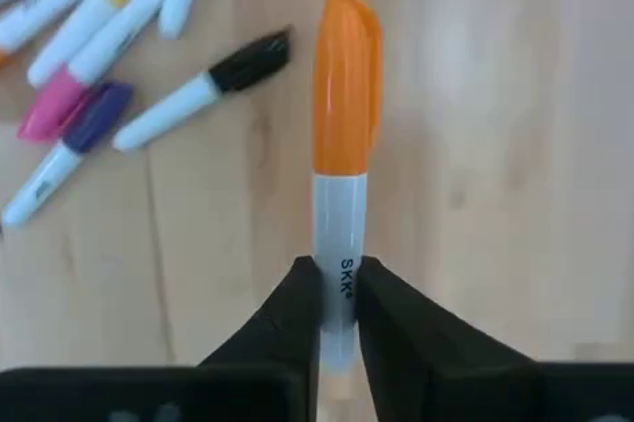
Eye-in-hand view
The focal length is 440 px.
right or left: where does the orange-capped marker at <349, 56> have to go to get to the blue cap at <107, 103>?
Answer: left
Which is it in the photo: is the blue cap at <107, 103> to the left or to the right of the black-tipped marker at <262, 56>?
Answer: left
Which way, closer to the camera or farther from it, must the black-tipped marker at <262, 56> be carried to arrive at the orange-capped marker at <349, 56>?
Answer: closer
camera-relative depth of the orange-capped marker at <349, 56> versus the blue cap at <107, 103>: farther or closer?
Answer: closer
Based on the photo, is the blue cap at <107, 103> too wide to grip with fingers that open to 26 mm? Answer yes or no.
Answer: no
